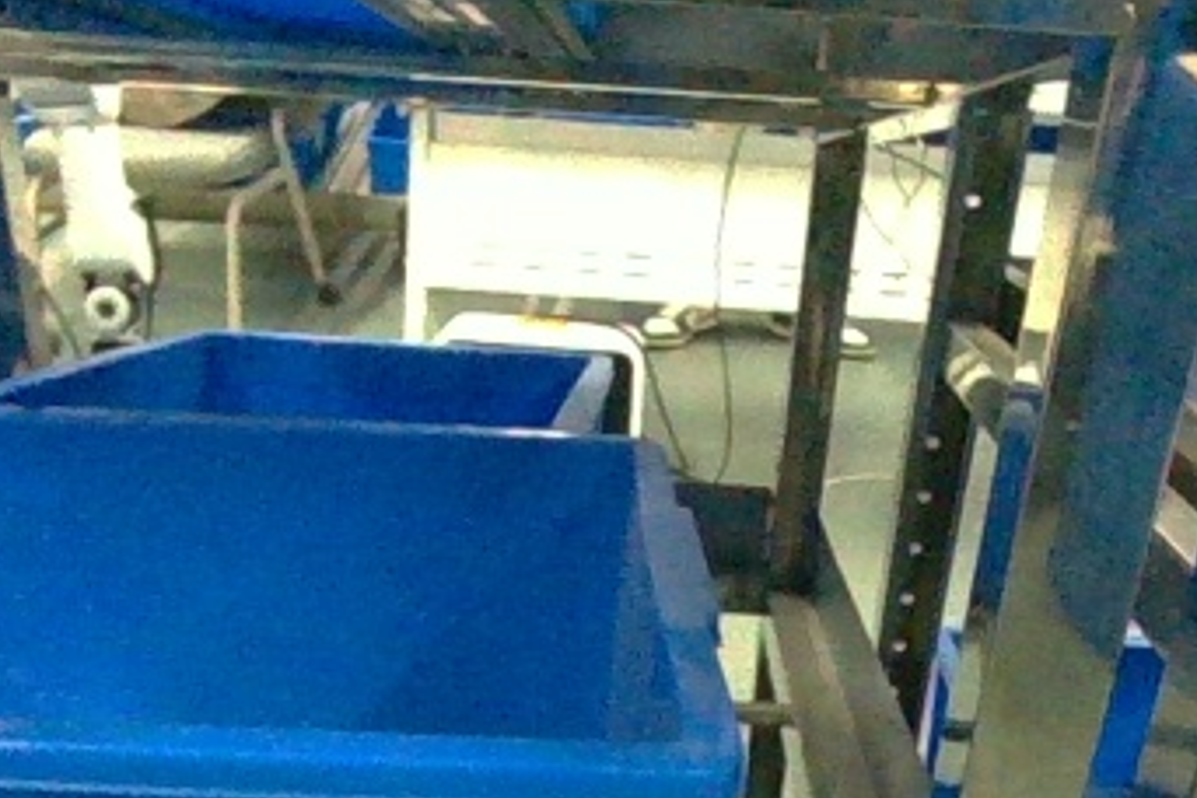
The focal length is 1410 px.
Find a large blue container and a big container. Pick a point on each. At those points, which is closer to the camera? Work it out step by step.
Large blue container: at (19, 796), depth: about 37.2 cm
Big container: at (229, 376), depth: about 113.6 cm
Depths: 37.2 < 113.6
Closer: large blue container
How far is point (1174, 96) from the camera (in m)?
0.324
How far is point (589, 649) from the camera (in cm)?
71.6
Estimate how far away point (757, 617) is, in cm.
114.4
